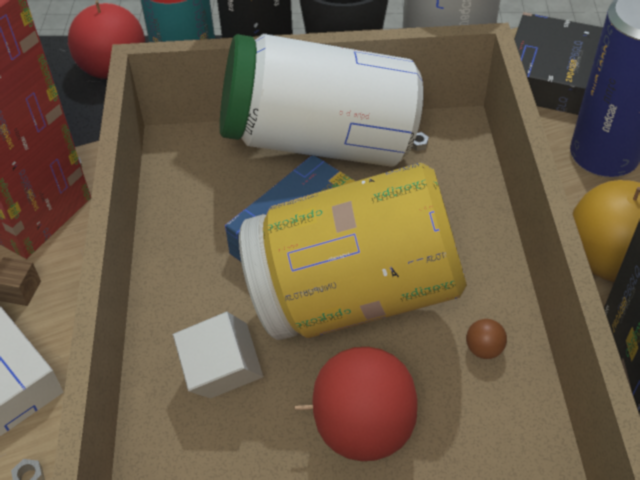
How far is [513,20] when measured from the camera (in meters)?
2.081

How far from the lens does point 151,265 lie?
61.1cm

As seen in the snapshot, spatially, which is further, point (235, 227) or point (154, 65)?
point (154, 65)

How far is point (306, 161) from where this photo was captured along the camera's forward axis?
62.8 centimetres

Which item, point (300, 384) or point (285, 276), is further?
point (300, 384)

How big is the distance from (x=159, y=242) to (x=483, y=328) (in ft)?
0.780

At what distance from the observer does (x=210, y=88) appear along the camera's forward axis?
678mm

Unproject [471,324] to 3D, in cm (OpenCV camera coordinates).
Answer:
(10.0, 5.6, 57.5)

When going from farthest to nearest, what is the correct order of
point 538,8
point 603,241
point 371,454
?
point 538,8 > point 603,241 > point 371,454

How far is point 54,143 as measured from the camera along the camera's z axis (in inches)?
23.43

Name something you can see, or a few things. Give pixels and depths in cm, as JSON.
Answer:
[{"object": "box", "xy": [557, 59], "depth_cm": 70.5}, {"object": "jar", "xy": [320, 100], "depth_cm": 58.4}]

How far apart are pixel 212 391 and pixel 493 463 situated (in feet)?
0.566

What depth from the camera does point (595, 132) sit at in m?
0.631

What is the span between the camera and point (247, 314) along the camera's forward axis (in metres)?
0.583

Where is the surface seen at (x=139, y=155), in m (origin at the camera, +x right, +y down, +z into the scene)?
(-0.139, -0.065, 0.671)

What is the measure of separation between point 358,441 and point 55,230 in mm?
291

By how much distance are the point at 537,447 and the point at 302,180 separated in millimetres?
239

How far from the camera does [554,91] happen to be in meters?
0.695
